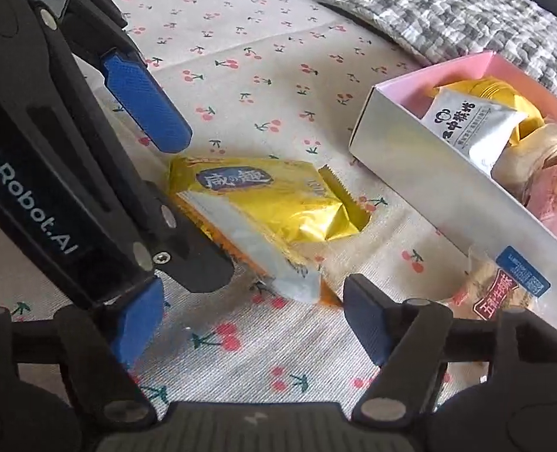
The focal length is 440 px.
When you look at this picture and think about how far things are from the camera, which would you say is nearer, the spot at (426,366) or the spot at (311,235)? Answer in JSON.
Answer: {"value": "spot at (426,366)"}
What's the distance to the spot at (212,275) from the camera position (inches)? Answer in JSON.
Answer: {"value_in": 5.4}
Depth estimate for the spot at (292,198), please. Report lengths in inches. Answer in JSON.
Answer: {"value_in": 7.3}
